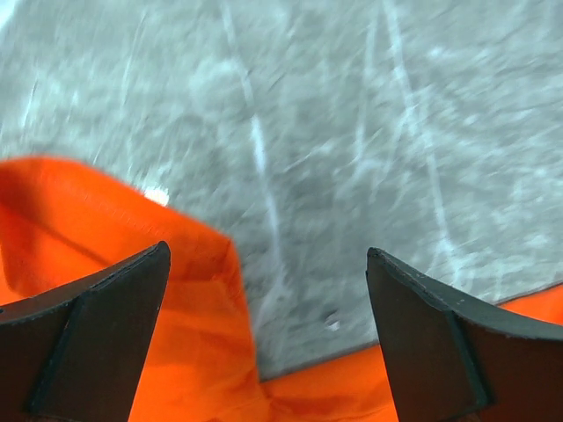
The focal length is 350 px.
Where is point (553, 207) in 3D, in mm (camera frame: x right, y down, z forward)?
(194, -4, 242)

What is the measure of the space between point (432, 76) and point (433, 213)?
0.09m

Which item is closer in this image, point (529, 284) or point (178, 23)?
point (178, 23)

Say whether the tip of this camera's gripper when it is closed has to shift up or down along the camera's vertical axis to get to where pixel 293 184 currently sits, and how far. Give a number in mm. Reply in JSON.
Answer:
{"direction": "up", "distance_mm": 34}

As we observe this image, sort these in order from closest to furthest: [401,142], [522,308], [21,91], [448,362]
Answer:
[448,362], [21,91], [401,142], [522,308]

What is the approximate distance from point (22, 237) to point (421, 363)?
0.18m

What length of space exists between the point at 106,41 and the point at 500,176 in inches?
9.89

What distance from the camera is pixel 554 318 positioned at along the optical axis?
0.24 metres

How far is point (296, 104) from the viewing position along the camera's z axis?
19.5 cm

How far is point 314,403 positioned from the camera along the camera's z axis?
0.20m

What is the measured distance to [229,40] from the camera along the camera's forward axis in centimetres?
18.5

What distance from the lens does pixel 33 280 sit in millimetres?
165

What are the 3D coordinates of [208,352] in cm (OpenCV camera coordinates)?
(-3.9, 7.5, 18.6)

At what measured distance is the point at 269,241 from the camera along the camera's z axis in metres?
0.19

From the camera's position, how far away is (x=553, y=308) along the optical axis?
241mm

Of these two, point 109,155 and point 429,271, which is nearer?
point 109,155

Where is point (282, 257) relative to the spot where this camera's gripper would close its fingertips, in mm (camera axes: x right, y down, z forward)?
(7, 7, 47)

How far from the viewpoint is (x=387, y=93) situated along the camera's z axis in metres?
0.21

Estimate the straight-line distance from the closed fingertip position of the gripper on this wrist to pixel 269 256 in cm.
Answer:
4.5

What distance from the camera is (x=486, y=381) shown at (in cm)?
6.3

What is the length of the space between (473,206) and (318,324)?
129 millimetres

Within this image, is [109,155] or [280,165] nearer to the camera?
[109,155]

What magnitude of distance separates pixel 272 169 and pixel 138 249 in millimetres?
83

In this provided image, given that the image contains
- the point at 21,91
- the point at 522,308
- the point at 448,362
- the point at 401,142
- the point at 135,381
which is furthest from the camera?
the point at 522,308

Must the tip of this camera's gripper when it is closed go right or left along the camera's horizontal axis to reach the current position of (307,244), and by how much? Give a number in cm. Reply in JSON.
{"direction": "right", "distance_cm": 2.2}

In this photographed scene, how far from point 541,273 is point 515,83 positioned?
0.440 feet

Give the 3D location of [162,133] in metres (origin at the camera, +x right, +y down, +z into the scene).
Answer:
(-0.061, -0.042, 0.179)
